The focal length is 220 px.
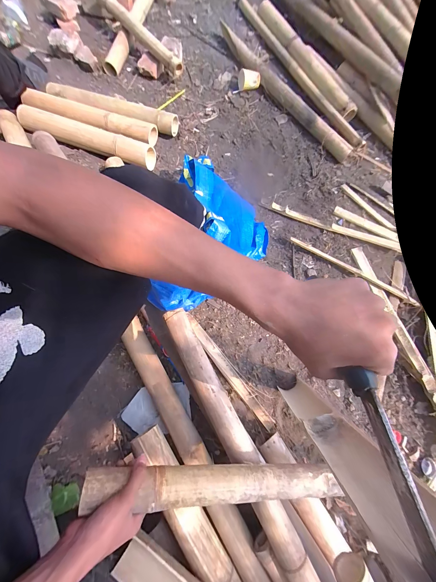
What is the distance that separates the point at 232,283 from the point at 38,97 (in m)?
1.114

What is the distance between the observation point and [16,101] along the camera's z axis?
755mm

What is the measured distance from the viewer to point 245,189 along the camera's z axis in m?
0.824

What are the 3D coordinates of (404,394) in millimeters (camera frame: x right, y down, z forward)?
(576, 317, 669)

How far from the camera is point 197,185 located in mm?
636

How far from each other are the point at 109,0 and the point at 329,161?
1.008m

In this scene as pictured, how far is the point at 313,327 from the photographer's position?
0.187 meters

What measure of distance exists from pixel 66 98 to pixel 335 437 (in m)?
1.295

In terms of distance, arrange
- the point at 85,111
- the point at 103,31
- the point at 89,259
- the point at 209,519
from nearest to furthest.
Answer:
the point at 89,259
the point at 209,519
the point at 85,111
the point at 103,31

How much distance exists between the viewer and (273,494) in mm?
413

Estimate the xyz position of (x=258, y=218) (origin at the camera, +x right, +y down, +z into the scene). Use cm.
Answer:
(14.8, -26.7, 79.8)

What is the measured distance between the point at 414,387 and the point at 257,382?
19.38 inches

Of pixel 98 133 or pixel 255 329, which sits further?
pixel 98 133

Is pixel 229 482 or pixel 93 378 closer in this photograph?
pixel 229 482

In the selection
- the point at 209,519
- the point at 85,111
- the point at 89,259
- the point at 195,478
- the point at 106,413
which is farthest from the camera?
the point at 85,111

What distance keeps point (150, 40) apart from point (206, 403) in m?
1.333

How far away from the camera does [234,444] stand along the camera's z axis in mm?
476

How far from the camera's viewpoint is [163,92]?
91.4 centimetres

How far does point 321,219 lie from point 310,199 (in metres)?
0.096

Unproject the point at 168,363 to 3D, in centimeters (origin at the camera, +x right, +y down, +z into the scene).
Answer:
(-15.0, 21.9, 65.5)

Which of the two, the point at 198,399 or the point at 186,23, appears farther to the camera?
the point at 186,23

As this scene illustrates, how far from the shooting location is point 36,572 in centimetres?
25.3

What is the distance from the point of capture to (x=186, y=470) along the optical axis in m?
0.387
